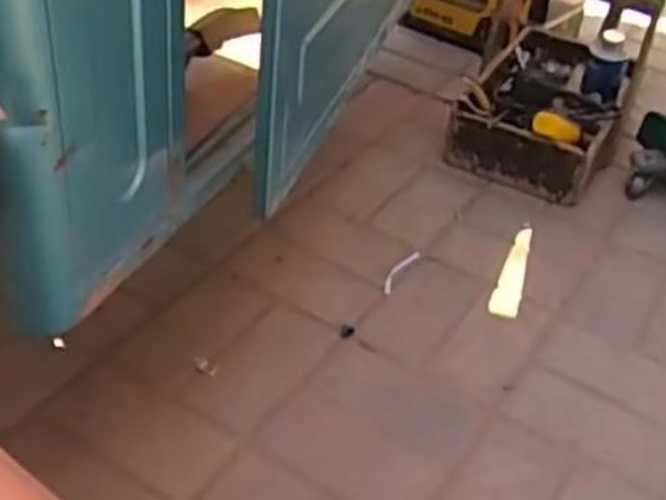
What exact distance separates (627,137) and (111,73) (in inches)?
38.23

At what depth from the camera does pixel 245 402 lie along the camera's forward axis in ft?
3.04

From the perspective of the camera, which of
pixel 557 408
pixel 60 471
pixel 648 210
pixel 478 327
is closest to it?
pixel 60 471

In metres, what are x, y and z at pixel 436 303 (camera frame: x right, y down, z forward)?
(0.132, 0.069, 1.076)

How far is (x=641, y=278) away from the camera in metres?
1.13

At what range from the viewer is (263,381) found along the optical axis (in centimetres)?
94.9

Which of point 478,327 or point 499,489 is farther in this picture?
point 478,327

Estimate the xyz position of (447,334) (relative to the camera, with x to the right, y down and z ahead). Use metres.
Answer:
(0.141, 0.104, 1.036)

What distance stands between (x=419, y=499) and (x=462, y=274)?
35.5 cm

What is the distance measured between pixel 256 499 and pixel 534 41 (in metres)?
0.98

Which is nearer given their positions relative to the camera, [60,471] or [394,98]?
[60,471]

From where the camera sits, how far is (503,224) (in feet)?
3.92

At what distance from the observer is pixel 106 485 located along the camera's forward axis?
83.2cm

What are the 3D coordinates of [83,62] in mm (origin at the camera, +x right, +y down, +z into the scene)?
(-164, -124, 566)

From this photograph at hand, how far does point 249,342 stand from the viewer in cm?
99.8

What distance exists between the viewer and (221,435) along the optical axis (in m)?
0.89

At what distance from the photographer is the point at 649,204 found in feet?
4.02

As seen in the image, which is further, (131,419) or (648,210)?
(648,210)

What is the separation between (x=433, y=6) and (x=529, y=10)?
0.19 metres

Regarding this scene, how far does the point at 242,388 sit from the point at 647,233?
2.057 feet

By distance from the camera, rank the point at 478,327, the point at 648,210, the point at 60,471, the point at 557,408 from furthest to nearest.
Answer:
the point at 648,210
the point at 478,327
the point at 557,408
the point at 60,471

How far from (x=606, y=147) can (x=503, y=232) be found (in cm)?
26.5

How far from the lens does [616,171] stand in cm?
129.3
